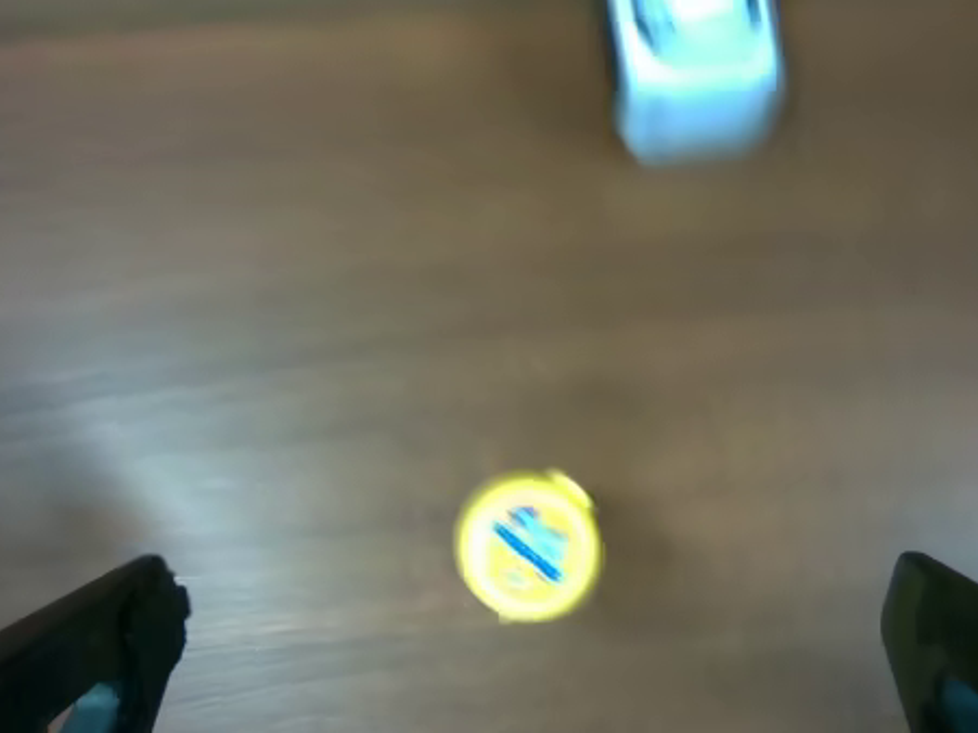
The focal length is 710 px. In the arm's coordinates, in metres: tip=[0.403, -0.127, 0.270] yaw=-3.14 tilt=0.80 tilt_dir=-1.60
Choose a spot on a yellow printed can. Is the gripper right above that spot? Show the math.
Yellow printed can: pixel (530, 551)
Where the gripper would land: (515, 596)
Offset right in the picture ≈ 0.006 m
Offset up in the picture ≈ 0.017 m
Picture right, in the arm's axes = (cos(yaw), sin(yaw)) = (cos(-3.14), sin(-3.14)) = (-1.000, -0.002)
Picture up, in the arm's axes = (-sin(yaw), cos(yaw)) = (0.002, -1.000)
Move = offset right × picture right + offset up × picture up = 0.006 × (-1.000, -0.002) + 0.017 × (0.002, -1.000) = (-0.006, -0.017) m
Goal = tip + move = (0.403, -0.127) + (-0.006, -0.017) = (0.397, -0.144) m
Distance to move = √((-0.006)² + (-0.017)²) = 0.018 m
Lined up (within 0.02 m)? 0.018 < 0.02, so yes
